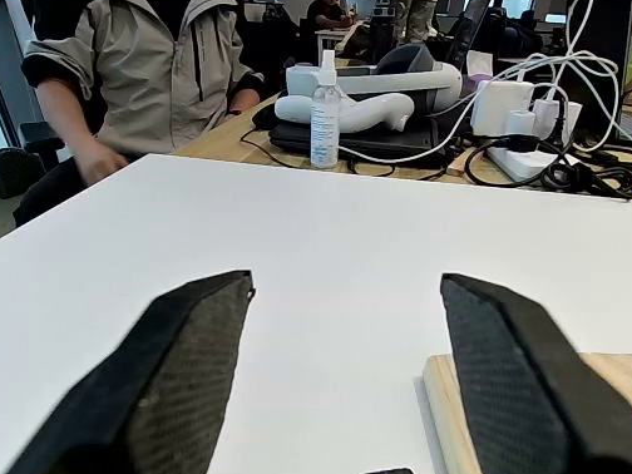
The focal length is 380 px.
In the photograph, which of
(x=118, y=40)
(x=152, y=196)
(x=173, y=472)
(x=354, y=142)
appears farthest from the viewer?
(x=118, y=40)

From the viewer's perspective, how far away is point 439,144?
0.567m

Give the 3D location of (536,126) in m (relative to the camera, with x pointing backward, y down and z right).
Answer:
(-0.544, -0.160, 0.319)

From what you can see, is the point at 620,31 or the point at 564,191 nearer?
the point at 564,191

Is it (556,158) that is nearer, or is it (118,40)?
(556,158)

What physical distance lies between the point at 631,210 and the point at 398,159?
0.960 ft

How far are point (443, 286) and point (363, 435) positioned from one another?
0.118 meters

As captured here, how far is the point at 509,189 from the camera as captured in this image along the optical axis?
480 mm

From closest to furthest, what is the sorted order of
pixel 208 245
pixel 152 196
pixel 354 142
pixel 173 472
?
pixel 173 472, pixel 208 245, pixel 152 196, pixel 354 142

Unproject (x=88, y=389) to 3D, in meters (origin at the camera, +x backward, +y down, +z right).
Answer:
(-0.057, 0.023, -0.033)

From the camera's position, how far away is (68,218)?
1.269 feet

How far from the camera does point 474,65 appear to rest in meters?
0.977

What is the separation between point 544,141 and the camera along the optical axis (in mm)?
528

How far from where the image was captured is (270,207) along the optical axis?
42.1 centimetres

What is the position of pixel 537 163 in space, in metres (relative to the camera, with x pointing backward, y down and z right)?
(-0.493, -0.097, 0.294)

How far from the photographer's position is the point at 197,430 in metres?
0.068

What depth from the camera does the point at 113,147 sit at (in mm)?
982

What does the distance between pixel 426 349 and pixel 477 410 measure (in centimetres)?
16.6

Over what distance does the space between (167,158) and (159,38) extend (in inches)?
22.07

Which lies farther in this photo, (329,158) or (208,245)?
(329,158)

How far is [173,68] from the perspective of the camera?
98.2 cm

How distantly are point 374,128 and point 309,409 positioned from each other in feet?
1.648

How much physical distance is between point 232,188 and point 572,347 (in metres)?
0.437
